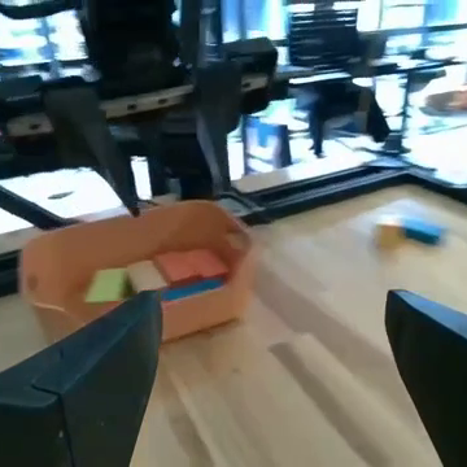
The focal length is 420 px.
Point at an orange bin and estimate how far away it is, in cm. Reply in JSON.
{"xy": [82, 248], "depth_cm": 44.8}
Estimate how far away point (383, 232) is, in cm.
52.6
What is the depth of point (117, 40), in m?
0.257
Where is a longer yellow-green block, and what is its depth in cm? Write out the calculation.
Pixel: (108, 287)
Edges: (90, 286), (125, 286)
Apparent size = 125 - 90 = 35 px
Actual size ~ 3.6 cm
Distance from the camera = focal length * actual size / apparent size = 420 * 3.6 / 35 = 43.2 cm
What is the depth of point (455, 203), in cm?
63.8
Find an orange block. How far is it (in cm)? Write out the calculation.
Pixel: (209, 266)
Edges: (191, 263), (223, 263)
Apparent size = 223 - 191 = 32 px
Actual size ~ 3.5 cm
Distance from the camera = focal length * actual size / apparent size = 420 * 3.5 / 32 = 45.9 cm
